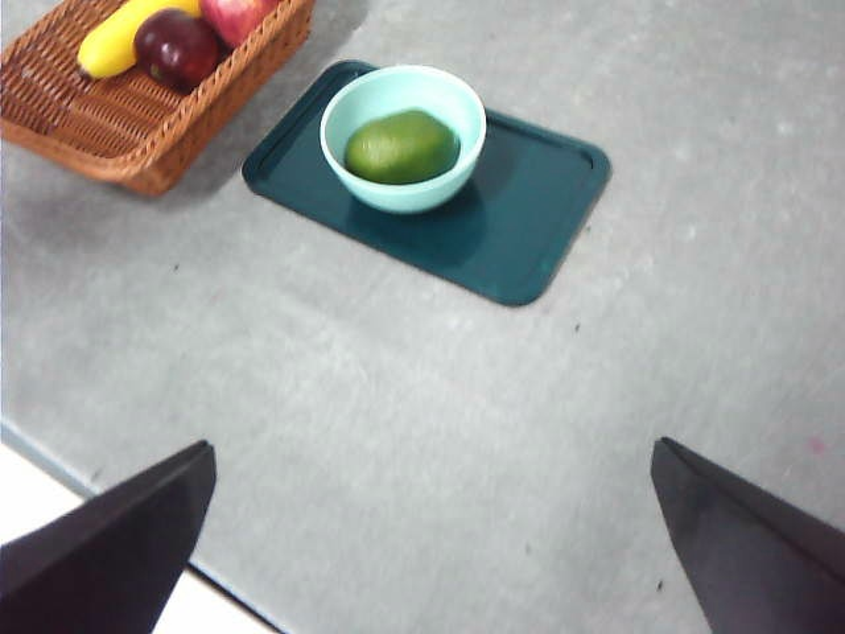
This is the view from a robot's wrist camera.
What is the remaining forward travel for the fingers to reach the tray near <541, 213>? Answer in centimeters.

The gripper's remaining advance to be level with the tray near <541, 213> is 35.2cm.

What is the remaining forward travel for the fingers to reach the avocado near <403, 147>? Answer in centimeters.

The gripper's remaining advance to be level with the avocado near <403, 147> is 33.6cm.

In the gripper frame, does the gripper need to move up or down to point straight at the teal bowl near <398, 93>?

In the end effector's frame, pointing straight at the teal bowl near <398, 93> requires the gripper to move up.

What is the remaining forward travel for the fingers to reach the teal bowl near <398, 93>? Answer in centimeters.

The gripper's remaining advance to be level with the teal bowl near <398, 93> is 39.1cm.

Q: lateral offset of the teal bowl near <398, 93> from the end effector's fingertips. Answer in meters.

Laterally, the teal bowl near <398, 93> lies away from the gripper tips by 0.027m left.

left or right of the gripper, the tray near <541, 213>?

In this image, the tray near <541, 213> sits on the gripper's right.

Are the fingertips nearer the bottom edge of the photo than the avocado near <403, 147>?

Yes.

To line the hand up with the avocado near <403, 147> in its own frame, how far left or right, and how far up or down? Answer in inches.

The sideways and vertical offset from the gripper's axis to the avocado near <403, 147> is 0.8in left and 1.2in up.

